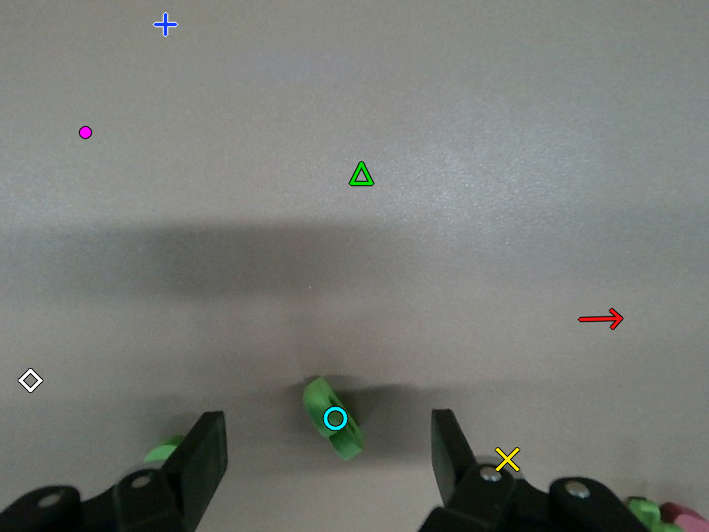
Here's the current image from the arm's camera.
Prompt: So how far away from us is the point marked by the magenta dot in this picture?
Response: About 16.7 centimetres

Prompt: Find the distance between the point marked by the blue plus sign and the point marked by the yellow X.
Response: About 22.5 centimetres

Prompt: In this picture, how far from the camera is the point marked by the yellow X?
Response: About 18.4 centimetres

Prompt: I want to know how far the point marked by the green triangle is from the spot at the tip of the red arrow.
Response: About 12.4 centimetres

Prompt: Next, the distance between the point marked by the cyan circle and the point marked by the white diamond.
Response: About 13.0 centimetres

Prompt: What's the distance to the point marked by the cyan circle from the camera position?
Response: About 16.3 centimetres

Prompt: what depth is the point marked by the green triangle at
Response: About 17.0 centimetres

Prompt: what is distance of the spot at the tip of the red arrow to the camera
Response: About 17.8 centimetres

